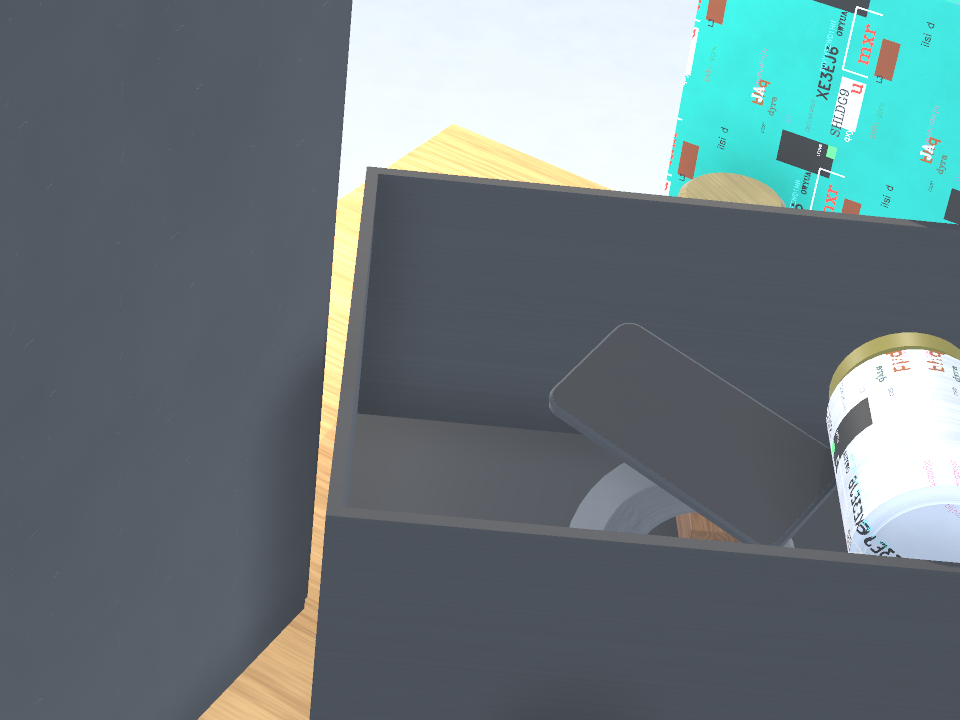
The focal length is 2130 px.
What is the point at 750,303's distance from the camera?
1220mm

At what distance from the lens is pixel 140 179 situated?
32.39 inches

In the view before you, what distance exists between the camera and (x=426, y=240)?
3.932 ft

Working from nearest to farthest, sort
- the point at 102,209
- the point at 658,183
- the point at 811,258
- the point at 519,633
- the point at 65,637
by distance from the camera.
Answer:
the point at 102,209
the point at 65,637
the point at 519,633
the point at 811,258
the point at 658,183

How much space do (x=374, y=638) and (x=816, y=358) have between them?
382mm

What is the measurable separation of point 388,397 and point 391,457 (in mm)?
42

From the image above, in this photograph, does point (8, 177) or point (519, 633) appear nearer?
point (8, 177)

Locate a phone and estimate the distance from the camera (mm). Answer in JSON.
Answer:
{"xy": [696, 436], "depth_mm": 1091}

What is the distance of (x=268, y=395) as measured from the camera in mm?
998

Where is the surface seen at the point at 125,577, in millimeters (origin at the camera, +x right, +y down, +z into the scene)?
(-155, 95, 934)

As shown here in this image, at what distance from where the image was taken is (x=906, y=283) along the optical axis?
121.0 cm

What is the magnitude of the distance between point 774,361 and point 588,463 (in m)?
0.124

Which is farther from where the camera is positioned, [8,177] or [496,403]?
[496,403]

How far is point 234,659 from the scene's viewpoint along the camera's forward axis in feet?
3.527

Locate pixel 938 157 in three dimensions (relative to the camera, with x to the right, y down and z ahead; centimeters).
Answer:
(27.1, -12.0, 125.8)

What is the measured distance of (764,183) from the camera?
52.17 inches

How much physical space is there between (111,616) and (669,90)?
2.794 metres

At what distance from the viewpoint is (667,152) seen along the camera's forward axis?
345.5cm
